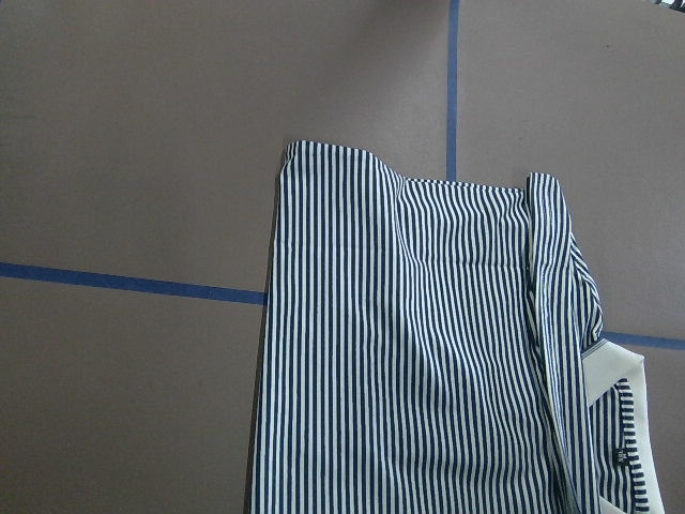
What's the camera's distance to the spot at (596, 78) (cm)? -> 53.1 centimetres or so.
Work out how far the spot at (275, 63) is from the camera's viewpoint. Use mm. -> Close to 444 millimetres.
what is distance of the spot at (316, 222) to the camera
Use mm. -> 414 millimetres, roughly.
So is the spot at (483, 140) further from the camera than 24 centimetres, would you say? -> yes
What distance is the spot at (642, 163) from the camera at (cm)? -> Around 51.9 centimetres.
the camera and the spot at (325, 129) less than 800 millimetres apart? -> yes
